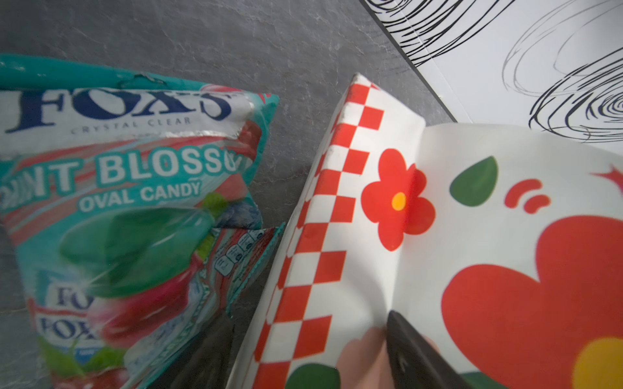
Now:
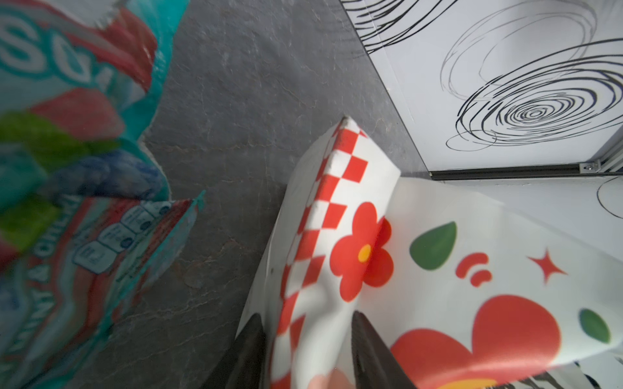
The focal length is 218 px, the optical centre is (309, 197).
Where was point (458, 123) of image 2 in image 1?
[533, 121]
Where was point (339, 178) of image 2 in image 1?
moved
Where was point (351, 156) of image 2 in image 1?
moved
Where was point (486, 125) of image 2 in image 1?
[573, 120]
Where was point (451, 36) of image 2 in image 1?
[511, 35]
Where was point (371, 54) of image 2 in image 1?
[418, 67]
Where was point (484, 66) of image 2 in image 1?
[560, 59]
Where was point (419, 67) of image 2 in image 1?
[475, 71]
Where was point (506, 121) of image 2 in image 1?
[602, 113]
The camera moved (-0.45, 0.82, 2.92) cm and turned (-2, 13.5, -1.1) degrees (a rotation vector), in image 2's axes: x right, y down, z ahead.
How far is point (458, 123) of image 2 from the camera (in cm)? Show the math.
Match in image 1: (533, 121)
Lens distortion: small
Without the rotation = (533, 121) rotated by (2, -13.5, 1.1) degrees = (450, 130)
Disparity in x = 450 - 458 = -8 px, too small to triangulate
Depth by eye ~ 54.1 cm
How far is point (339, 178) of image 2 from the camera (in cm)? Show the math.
Match in image 1: it moved, so can't triangulate
Depth by eye ~ 10.0 cm
